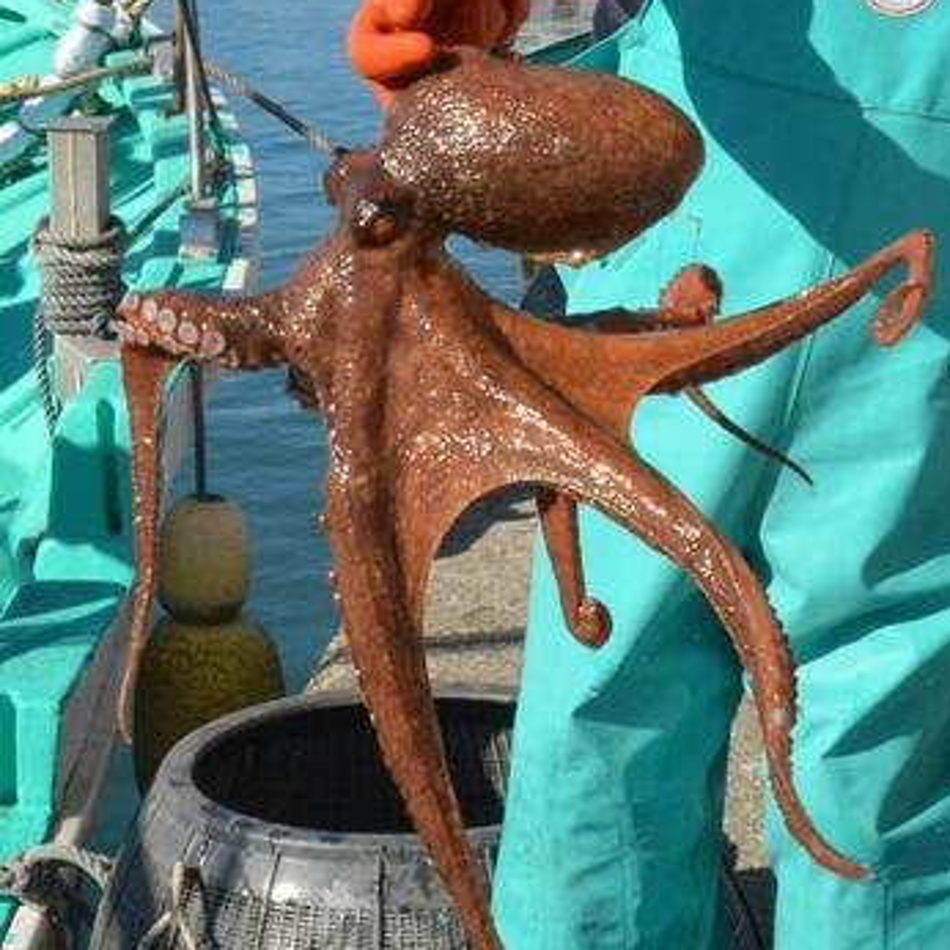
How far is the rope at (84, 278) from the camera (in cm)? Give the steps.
Opposite edges: (109, 221), (109, 337)
True size: about 33.3 cm
Apparent size = 337 - 221 = 116 px
Focal length: about 2380 px
Distance from the camera = focal length * true size / apparent size = 2380 * 33.3 / 116 = 683.2 cm
